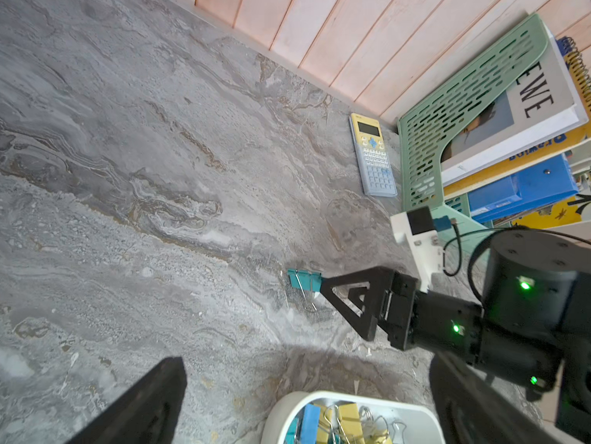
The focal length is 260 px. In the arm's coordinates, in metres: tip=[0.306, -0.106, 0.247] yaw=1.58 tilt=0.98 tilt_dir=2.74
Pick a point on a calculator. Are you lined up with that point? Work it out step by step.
Calculator: pixel (377, 179)
Spot straight below the gripper: (196, 344)
Gap right in the picture ~ 0.279 m
Gap up in the picture ~ 0.258 m
Picture right, in the arm's axes = (cos(yaw), sin(yaw)) = (cos(1.58), sin(1.58)) = (-0.009, 1.000)
Picture up, in the arm's axes = (-sin(yaw), cos(yaw)) = (-1.000, -0.009)
Move = gap right * picture right + gap up * picture up = 0.279 * (-0.009, 1.000) + 0.258 * (-1.000, -0.009) = (-0.261, 0.277) m
Goal = tip + move = (0.306, -0.106) + (-0.261, 0.277) = (0.045, 0.171) m
Distance to move = sqrt((-0.261)**2 + 0.277**2) = 0.381 m
Lined up (within 0.02 m)? 0.381 >= 0.02, so no
